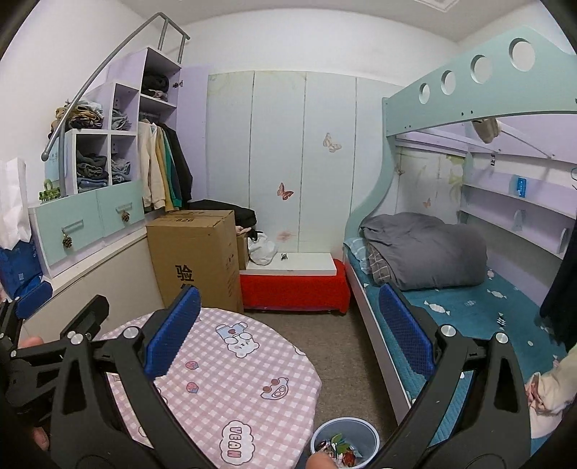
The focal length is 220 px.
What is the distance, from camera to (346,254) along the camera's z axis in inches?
68.78

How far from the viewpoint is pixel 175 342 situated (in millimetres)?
78

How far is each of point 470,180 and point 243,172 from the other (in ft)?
6.585

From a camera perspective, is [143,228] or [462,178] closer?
[143,228]

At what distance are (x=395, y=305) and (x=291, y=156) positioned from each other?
5.340 ft

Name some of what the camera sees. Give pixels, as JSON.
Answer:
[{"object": "bin", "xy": [344, 442]}]

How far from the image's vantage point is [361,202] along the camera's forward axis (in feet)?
5.573

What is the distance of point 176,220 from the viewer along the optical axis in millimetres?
1108

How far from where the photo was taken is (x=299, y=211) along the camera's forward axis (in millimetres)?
1740

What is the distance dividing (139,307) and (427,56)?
9.566 ft

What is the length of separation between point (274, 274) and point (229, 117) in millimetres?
1231

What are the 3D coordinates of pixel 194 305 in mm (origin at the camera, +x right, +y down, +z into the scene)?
(-49, 43, 101)

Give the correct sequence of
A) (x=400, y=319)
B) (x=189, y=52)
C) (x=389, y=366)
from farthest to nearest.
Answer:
(x=189, y=52) → (x=389, y=366) → (x=400, y=319)

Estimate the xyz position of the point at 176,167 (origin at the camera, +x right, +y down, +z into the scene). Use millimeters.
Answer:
(-777, -374, 1348)

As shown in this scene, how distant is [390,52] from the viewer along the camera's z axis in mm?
1350

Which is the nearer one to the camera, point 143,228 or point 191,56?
point 143,228

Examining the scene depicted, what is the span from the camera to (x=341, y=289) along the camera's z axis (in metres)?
1.508

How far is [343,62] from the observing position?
4.619 ft
